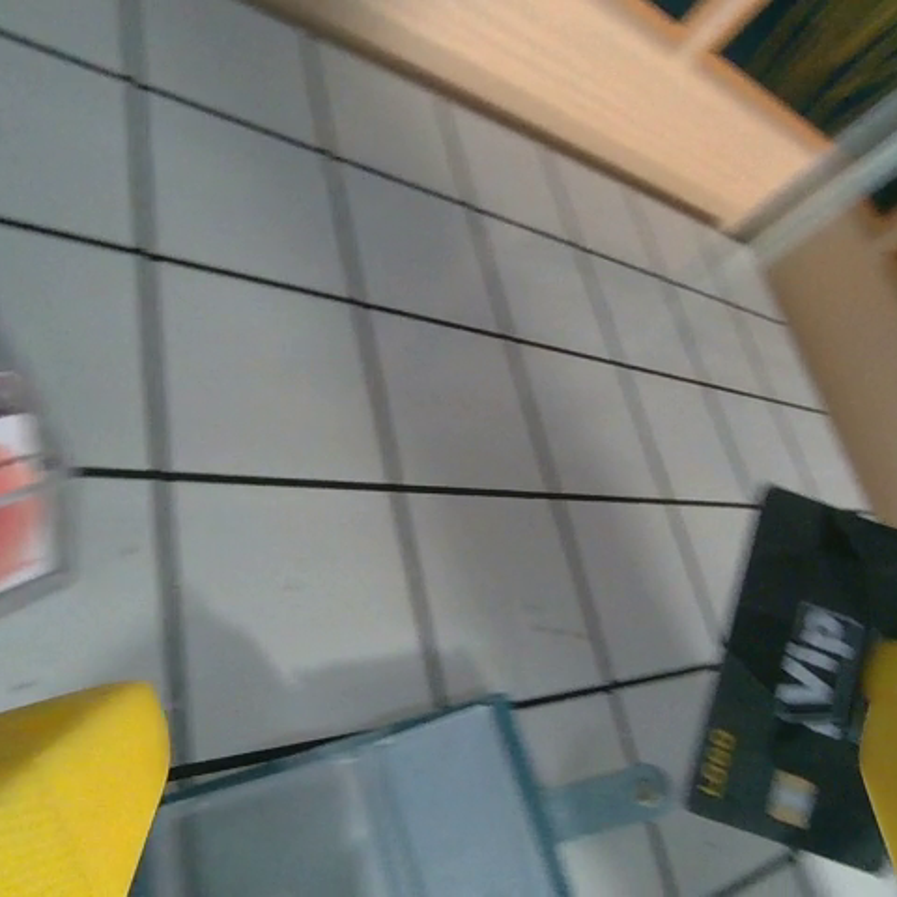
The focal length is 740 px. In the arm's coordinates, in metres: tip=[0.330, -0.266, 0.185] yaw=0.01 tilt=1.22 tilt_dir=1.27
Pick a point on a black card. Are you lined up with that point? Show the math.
Black card: pixel (838, 580)
Where the gripper would land if lowered straight down: (107, 868)
Error right in the image ≈ 0.119 m
Error up in the image ≈ 0.062 m
Image right, in the arm's axes = (cos(yaw), sin(yaw)) = (cos(0.01), sin(0.01)) = (1.000, 0.010)
Image up, in the arm's axes = (-sin(yaw), cos(yaw)) = (-0.010, 1.000)
Move = error right × image right + error up × image up = 0.119 × (1.000, 0.010) + 0.062 × (-0.010, 1.000) = (0.118, 0.063) m
New position = tip + move = (0.330, -0.266) + (0.118, 0.063) = (0.448, -0.203) m
Distance to move = √(0.118² + 0.063²) = 0.134 m
Lined up (within 0.02 m)? 0.134 ≥ 0.02, so no
